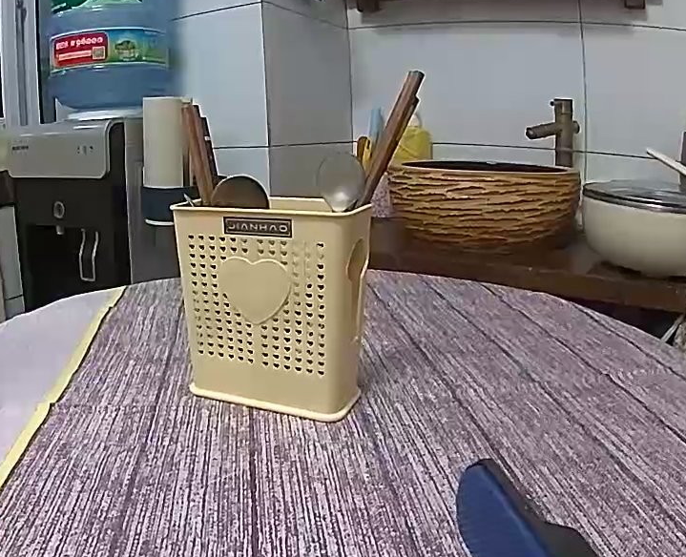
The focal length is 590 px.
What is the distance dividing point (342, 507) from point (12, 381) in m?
0.33

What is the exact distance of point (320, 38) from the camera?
1.29m

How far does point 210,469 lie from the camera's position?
357 millimetres

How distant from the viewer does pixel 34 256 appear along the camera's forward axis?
1119mm

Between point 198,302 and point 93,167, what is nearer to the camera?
point 198,302

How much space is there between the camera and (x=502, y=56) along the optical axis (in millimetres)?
1285

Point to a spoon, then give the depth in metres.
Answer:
(340, 181), 0.429 metres

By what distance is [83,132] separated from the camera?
958 millimetres

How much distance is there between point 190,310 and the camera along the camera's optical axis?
17.55 inches

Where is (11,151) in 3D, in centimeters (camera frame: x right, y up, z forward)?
(-67.0, 27.3, 105.3)

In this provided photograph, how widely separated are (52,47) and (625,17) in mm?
1240

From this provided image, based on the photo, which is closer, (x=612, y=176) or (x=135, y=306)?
(x=135, y=306)

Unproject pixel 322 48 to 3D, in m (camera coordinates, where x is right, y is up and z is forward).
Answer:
(-0.030, 0.539, 1.310)

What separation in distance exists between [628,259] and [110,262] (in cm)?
91.2

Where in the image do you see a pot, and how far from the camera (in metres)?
[659, 237], 0.812 metres

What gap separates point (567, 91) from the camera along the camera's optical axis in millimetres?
1243

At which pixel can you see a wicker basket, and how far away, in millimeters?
(483, 203), 967 millimeters

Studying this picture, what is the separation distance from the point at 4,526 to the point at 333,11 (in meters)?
1.35

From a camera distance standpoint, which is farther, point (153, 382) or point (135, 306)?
point (135, 306)

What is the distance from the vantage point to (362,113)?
1465 millimetres
